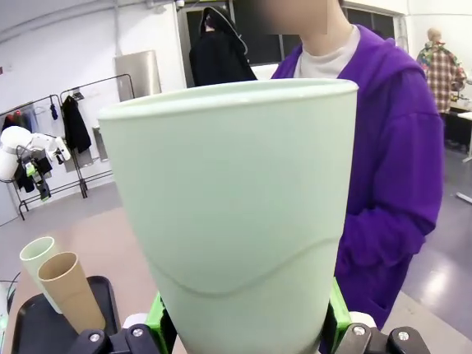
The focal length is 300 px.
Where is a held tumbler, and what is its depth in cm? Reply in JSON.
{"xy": [234, 214], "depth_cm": 6.7}
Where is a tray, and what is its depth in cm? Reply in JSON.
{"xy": [20, 329], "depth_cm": 49.1}
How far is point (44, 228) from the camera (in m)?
2.92
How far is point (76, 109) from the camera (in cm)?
323.1
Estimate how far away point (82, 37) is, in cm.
305.7
